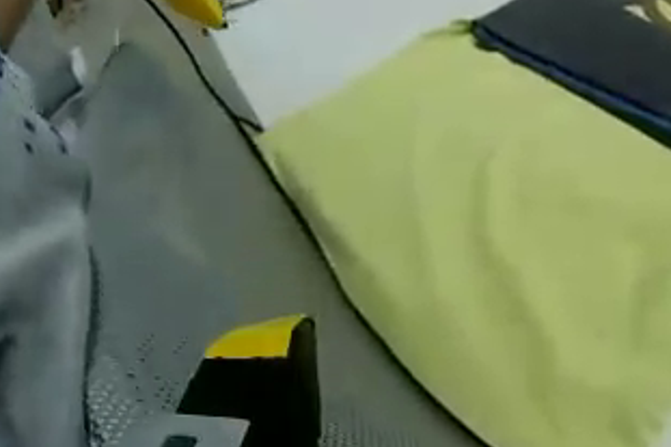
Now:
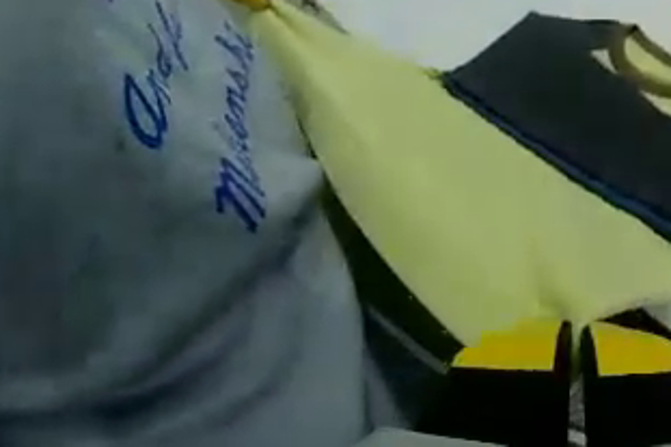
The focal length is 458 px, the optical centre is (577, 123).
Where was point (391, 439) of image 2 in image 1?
on the gripper
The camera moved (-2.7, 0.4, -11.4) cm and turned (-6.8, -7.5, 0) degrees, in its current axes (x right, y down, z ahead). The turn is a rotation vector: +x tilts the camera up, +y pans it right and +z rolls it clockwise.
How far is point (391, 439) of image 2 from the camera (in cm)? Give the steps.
Same point in image 1: it moves with the camera, so can't triangulate
Depth by eye: about 5.7 cm
